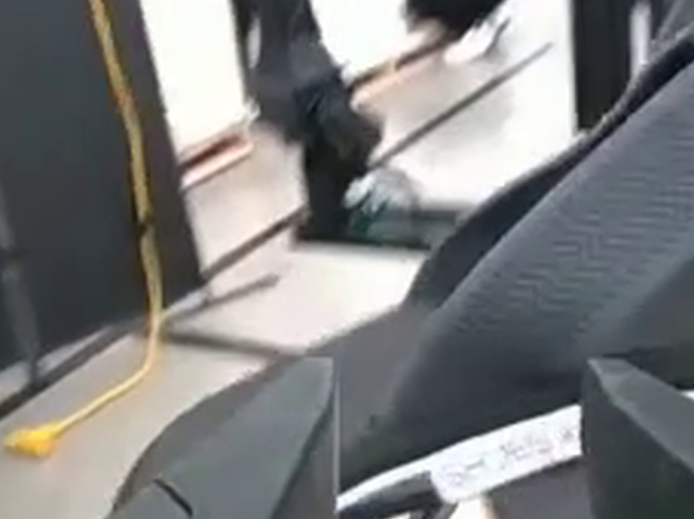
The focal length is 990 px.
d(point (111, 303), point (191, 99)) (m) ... 1.05
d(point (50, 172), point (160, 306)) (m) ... 0.51
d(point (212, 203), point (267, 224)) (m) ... 0.32
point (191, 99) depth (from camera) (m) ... 3.49
